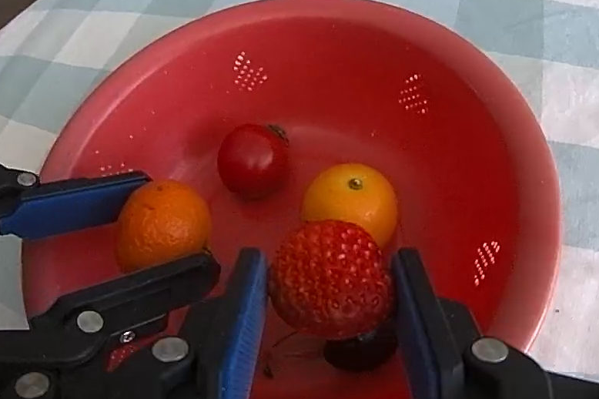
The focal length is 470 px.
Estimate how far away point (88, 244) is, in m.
0.17
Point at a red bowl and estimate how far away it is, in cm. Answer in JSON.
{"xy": [369, 82], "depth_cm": 21.1}
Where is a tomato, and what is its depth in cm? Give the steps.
Pixel: (254, 155)
Edge pixels: (253, 123), (253, 199)
Size in pixels = 199 - 123 = 76 px
Real size: about 3.4 cm
Depth = focal length * real size / size in pixels = 470 * 3.4 / 76 = 21.0 cm
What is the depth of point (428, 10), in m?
0.27
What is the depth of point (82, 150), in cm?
18.3
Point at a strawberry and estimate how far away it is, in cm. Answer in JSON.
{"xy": [331, 287], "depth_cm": 11.1}
